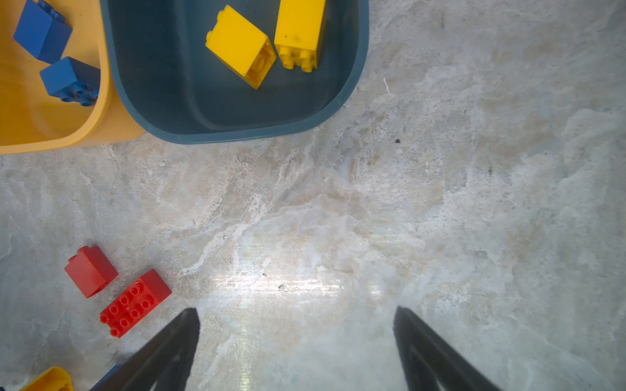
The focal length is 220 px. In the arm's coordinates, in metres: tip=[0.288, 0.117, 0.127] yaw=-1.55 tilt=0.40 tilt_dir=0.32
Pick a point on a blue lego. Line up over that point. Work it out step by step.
Blue lego: at (70, 78)
Spot straight below the gripper: (310, 240)
Error right in the image ≈ -0.193 m
Error up in the image ≈ 0.135 m
Image right, in the arm's axes = (cos(yaw), sin(yaw)) = (cos(-1.55), sin(-1.55)) = (0.021, -1.000)
Image up, in the arm's axes = (-sin(yaw), cos(yaw)) = (1.000, 0.021)
Move = error right × image right + error up × image up = -0.193 × (0.021, -1.000) + 0.135 × (1.000, 0.021) = (0.131, 0.196) m
Goal = tip + move = (0.288, 0.117) + (0.131, 0.196) = (0.419, 0.313) m
Length of the move = √(0.131² + 0.196²) = 0.236 m
Already lined up (within 0.02 m)? 0.236 ≥ 0.02, so no
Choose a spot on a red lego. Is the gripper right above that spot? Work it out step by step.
Red lego: at (148, 291)
Spot straight below the gripper: (310, 240)
Error right in the image ≈ -0.156 m
Error up in the image ≈ -0.047 m
Image right, in the arm's axes = (cos(yaw), sin(yaw)) = (cos(-1.55), sin(-1.55)) = (0.021, -1.000)
Image up, in the arm's axes = (-sin(yaw), cos(yaw)) = (1.000, 0.021)
Move = error right × image right + error up × image up = -0.156 × (0.021, -1.000) + (-0.047) × (1.000, 0.021) = (-0.050, 0.155) m
Goal = tip + move = (0.288, 0.117) + (-0.050, 0.155) = (0.238, 0.272) m
Length of the move = √((-0.050)² + 0.155²) = 0.163 m
Lined up (within 0.02 m)? 0.163 ≥ 0.02, so no
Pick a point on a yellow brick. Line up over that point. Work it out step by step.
Yellow brick: at (238, 42)
Spot straight below the gripper: (310, 240)
Error right in the image ≈ -0.051 m
Error up in the image ≈ 0.151 m
Image right, in the arm's axes = (cos(yaw), sin(yaw)) = (cos(-1.55), sin(-1.55)) = (0.021, -1.000)
Image up, in the arm's axes = (-sin(yaw), cos(yaw)) = (1.000, 0.021)
Move = error right × image right + error up × image up = -0.051 × (0.021, -1.000) + 0.151 × (1.000, 0.021) = (0.150, 0.054) m
Goal = tip + move = (0.288, 0.117) + (0.150, 0.054) = (0.438, 0.171) m
Length of the move = √(0.150² + 0.054²) = 0.159 m
Already lined up (within 0.02 m)? 0.159 ≥ 0.02, so no
